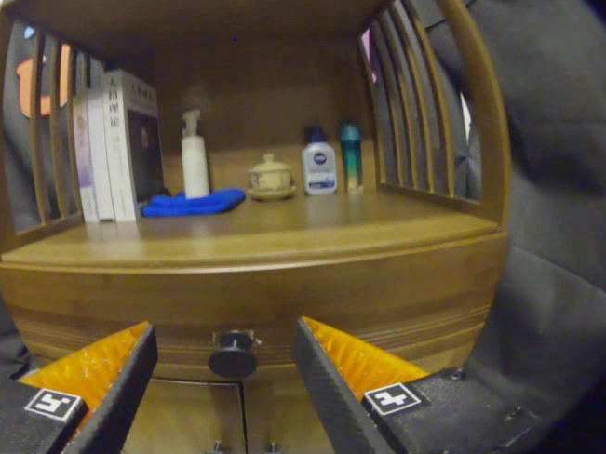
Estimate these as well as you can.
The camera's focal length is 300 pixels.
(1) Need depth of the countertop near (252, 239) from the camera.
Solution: ~0.279 metres.
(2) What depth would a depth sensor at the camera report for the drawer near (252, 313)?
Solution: ~0.230 metres.
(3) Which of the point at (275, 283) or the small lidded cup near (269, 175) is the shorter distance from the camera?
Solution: The point at (275, 283).
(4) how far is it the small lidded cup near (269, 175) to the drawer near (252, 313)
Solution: ~0.307 metres.
